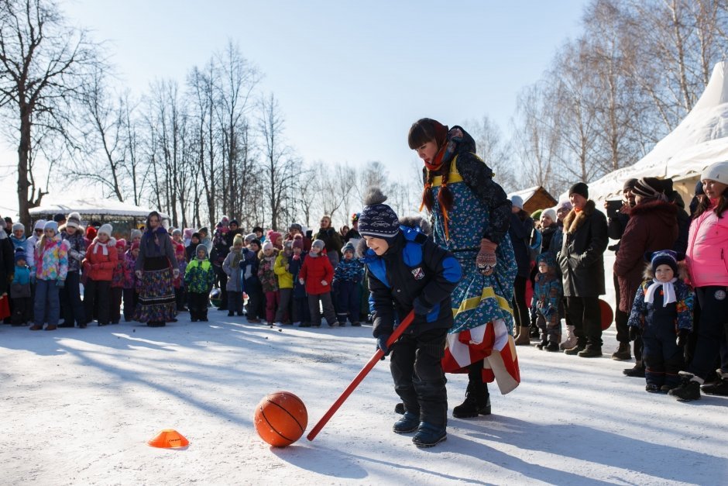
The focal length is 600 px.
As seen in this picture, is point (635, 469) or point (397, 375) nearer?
point (635, 469)

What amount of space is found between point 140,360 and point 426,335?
4.44 meters

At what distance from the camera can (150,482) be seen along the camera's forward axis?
3.13 m

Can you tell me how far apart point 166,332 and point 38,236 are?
3.47m

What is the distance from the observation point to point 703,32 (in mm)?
22547

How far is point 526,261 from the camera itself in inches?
314

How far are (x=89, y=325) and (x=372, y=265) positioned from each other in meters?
8.71

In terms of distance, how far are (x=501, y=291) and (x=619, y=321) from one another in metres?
3.16

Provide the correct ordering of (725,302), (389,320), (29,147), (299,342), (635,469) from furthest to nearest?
(29,147)
(299,342)
(725,302)
(389,320)
(635,469)

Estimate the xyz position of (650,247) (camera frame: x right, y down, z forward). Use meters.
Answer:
(2.87, 0.05, 6.00)

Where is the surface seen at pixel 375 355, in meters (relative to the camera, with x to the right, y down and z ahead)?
(0.07, 0.71, 3.79)

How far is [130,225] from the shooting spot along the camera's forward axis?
29.2 meters

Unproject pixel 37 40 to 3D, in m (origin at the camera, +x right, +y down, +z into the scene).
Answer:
(-12.33, -7.63, 22.67)

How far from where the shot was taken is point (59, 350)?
784 cm

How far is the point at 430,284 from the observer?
11.9 ft

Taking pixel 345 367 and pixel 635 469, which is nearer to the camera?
pixel 635 469

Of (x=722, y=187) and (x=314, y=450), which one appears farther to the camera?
(x=722, y=187)

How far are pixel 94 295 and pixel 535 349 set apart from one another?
7.94 metres

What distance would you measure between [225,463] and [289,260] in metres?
7.62

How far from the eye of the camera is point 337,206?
6172cm

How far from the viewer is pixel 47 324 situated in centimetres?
1046

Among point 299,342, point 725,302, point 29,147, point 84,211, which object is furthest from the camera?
point 84,211

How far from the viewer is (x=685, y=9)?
2327 cm
